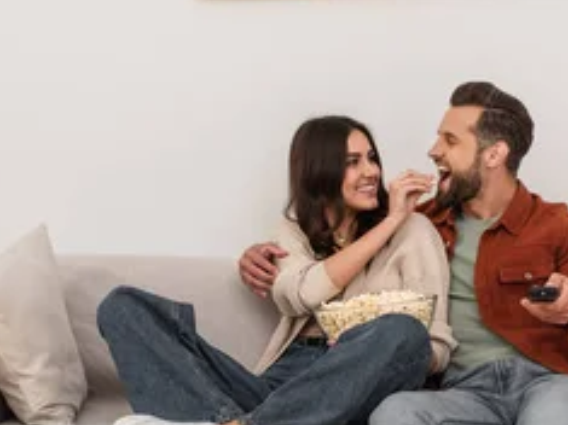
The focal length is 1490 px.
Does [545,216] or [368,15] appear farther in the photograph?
[368,15]

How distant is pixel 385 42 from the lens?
3.73 meters

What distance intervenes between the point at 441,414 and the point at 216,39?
1.37 meters

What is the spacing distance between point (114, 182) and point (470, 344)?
45.9 inches

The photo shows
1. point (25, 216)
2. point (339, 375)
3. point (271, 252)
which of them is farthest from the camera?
point (25, 216)

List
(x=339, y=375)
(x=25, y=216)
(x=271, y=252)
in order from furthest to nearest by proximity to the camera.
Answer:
1. (x=25, y=216)
2. (x=271, y=252)
3. (x=339, y=375)

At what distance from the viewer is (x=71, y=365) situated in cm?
321

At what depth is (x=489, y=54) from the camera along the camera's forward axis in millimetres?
3702

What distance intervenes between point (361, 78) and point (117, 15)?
2.06ft

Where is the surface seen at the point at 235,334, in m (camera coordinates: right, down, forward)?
(-0.11, 0.28, 3.39)

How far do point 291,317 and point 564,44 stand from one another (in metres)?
1.03

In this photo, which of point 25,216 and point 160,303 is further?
point 25,216

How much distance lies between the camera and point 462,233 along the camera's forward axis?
3201mm

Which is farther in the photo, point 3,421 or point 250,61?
point 250,61

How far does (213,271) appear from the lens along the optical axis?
11.3ft

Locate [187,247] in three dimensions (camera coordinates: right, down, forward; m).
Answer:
(-0.24, 0.09, 3.83)

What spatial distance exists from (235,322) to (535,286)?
32.0 inches

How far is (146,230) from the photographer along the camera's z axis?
12.6 feet

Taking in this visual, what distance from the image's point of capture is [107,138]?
3839mm

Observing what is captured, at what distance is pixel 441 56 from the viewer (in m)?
3.72

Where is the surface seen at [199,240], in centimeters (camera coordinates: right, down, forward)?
(-21, 7, 382)

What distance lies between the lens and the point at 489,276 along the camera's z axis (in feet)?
10.1

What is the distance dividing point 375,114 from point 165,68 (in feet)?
1.77
